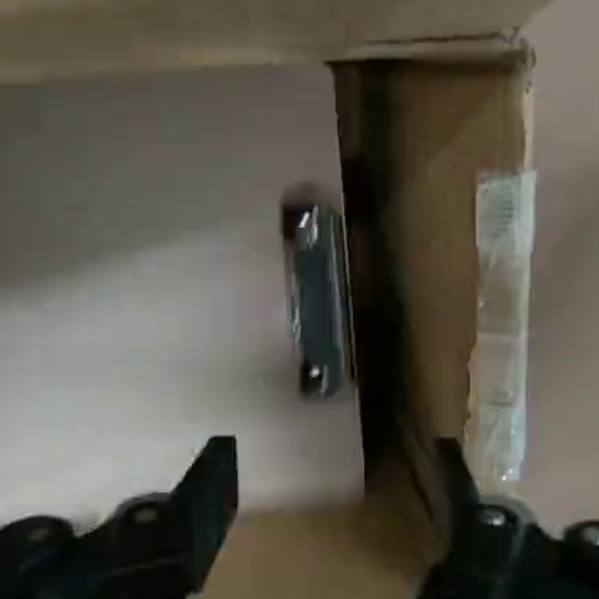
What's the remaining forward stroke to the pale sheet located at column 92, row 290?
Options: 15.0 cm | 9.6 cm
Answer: 9.6 cm
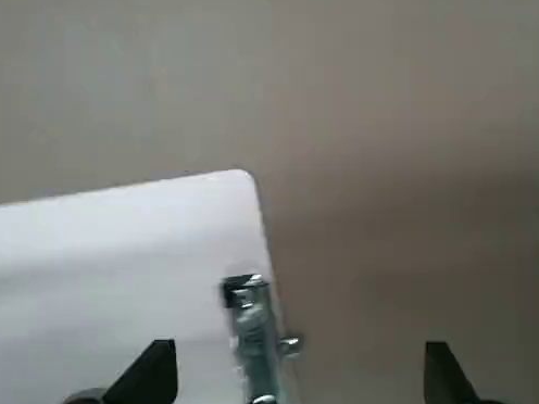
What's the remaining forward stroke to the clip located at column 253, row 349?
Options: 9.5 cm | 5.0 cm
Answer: 9.5 cm
